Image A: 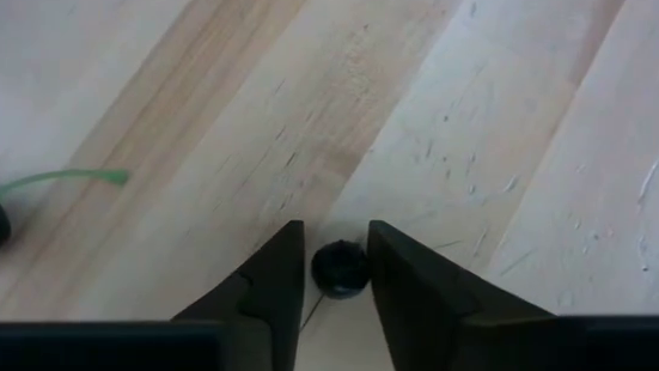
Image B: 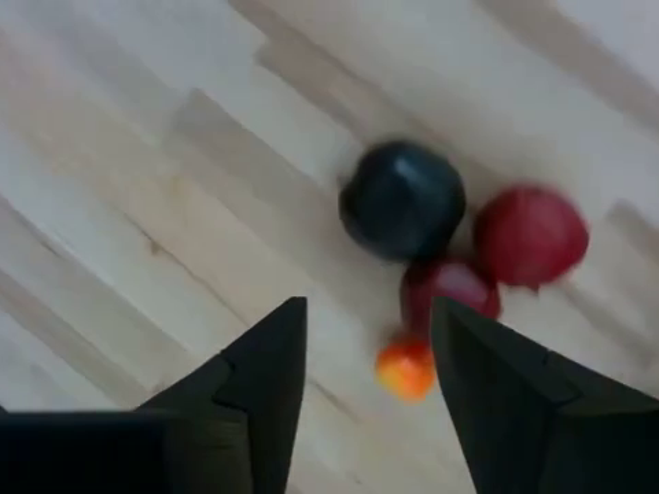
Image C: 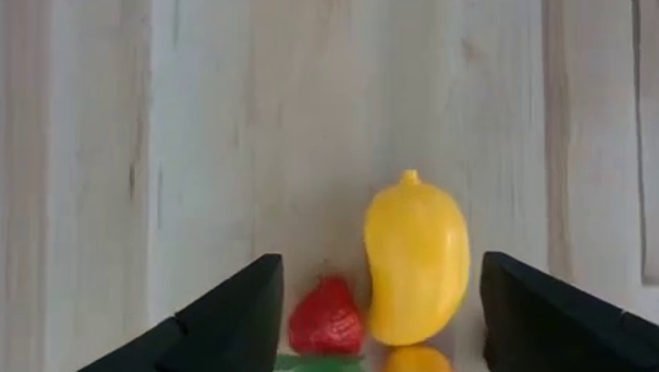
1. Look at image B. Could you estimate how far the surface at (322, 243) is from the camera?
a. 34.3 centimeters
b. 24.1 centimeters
b. 24.1 centimeters
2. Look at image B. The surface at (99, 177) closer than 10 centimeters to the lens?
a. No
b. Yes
a. No
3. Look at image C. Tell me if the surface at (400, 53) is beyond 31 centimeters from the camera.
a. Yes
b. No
b. No
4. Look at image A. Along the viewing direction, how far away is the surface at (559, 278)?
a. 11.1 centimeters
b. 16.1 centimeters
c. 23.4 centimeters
a. 11.1 centimeters
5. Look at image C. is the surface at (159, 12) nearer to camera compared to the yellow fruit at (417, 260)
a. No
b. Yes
a. No
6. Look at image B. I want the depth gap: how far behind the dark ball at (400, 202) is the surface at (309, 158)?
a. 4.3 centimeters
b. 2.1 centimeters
a. 4.3 centimeters
